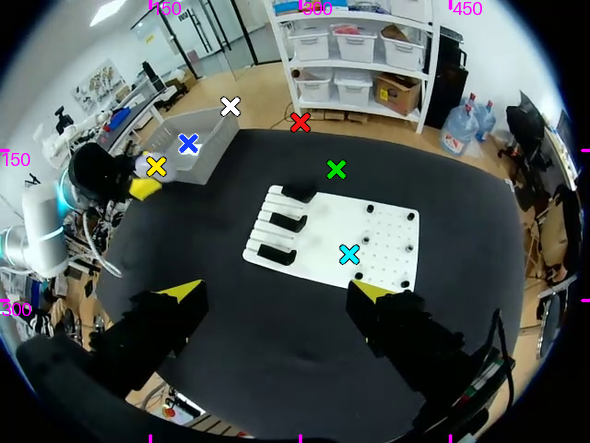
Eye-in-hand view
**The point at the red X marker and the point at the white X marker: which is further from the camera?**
The point at the red X marker.

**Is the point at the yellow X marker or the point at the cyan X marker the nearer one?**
The point at the yellow X marker.

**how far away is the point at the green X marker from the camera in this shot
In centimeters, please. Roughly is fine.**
39 centimetres.

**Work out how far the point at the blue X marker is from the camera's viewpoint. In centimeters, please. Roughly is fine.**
58 centimetres.

